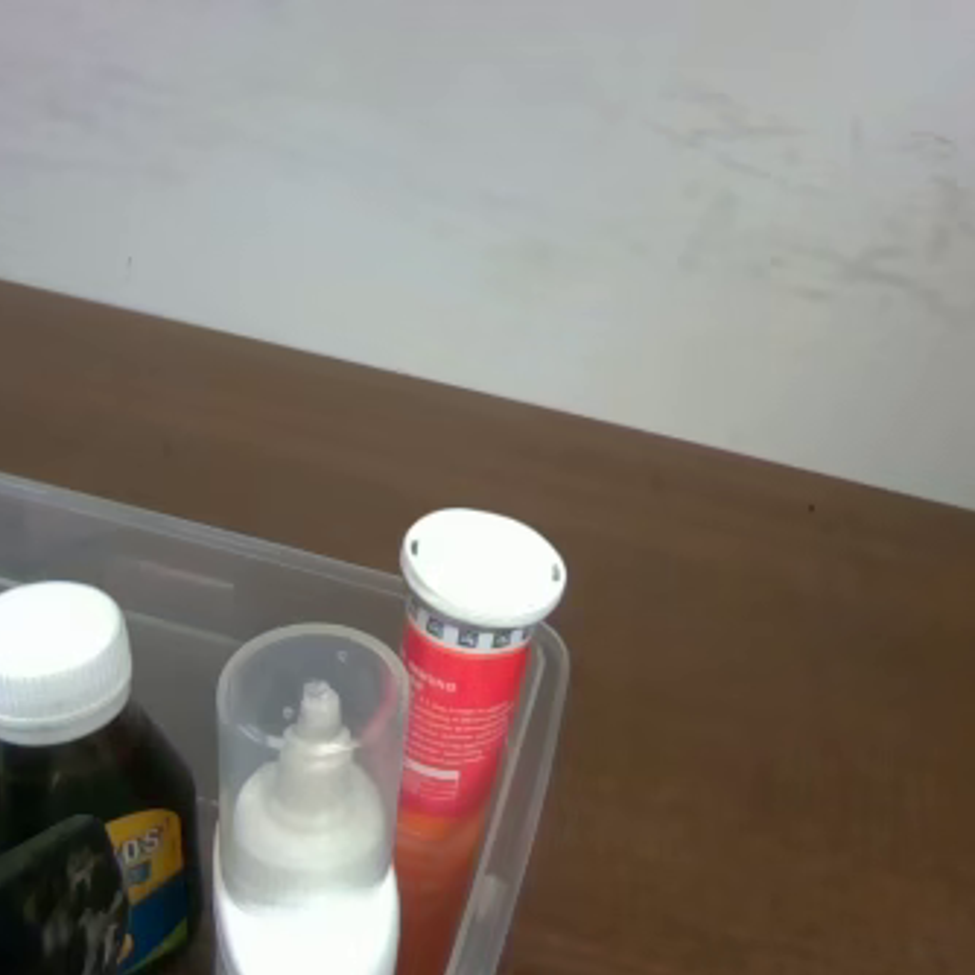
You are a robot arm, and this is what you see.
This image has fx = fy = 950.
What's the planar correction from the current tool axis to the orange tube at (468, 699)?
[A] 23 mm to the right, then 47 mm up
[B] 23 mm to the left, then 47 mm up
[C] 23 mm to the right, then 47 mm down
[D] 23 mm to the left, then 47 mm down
[D]
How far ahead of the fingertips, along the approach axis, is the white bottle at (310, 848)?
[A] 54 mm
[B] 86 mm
[A]
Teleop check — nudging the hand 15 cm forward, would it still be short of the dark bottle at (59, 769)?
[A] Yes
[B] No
[B]
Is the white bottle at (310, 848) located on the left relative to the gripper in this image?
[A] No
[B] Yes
[B]
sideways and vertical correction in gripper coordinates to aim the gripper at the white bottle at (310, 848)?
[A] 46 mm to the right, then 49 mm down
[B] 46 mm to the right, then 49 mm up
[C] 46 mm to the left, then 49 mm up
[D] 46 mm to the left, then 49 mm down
[D]
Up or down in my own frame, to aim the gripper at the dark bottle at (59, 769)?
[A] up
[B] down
[B]
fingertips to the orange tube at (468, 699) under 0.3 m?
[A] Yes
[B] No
[A]
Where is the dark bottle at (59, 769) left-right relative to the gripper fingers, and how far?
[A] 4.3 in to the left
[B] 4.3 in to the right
[A]
